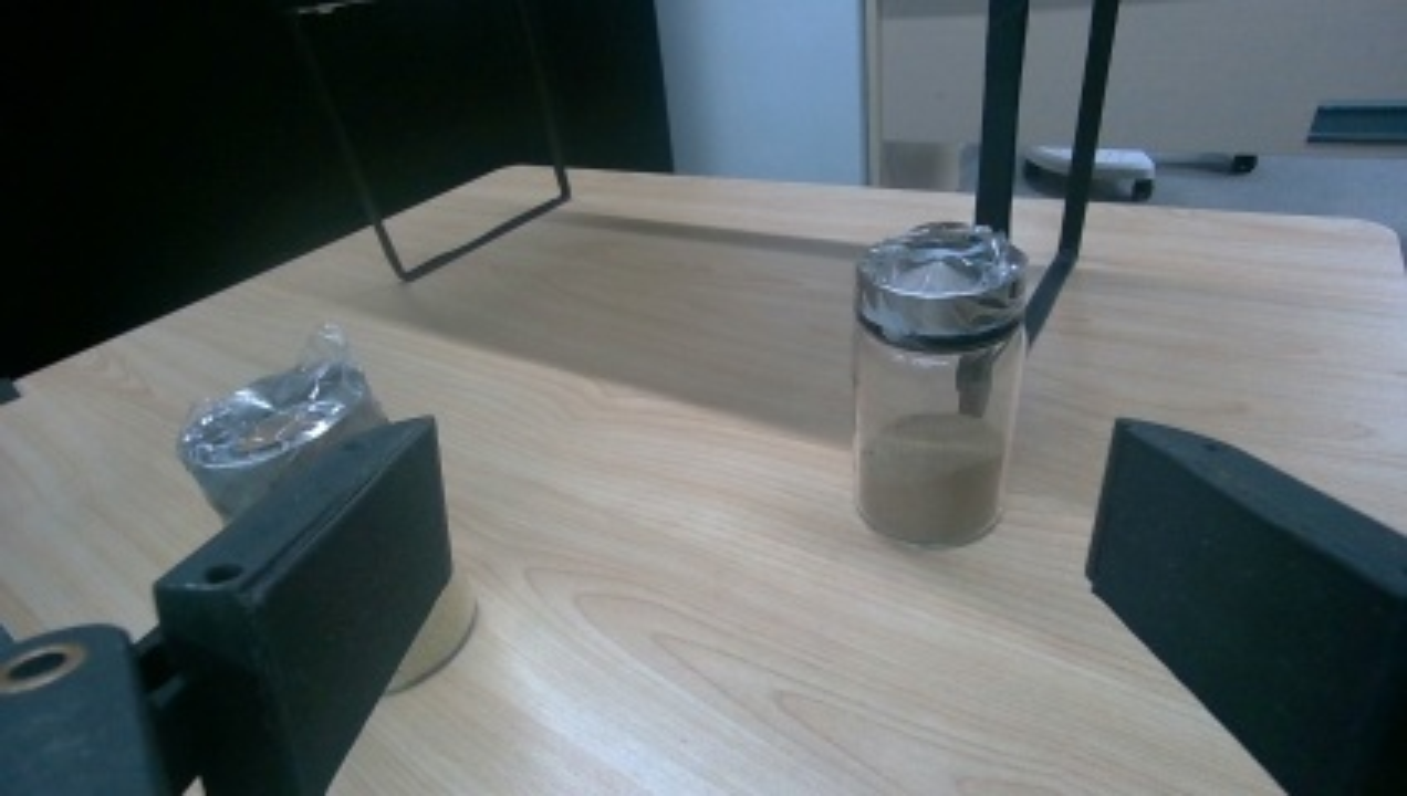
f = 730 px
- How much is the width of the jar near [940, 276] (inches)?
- 2.3 in wide.
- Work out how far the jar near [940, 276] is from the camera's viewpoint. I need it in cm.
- 25.6 cm.
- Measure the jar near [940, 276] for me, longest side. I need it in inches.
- Around 5.2 in long.
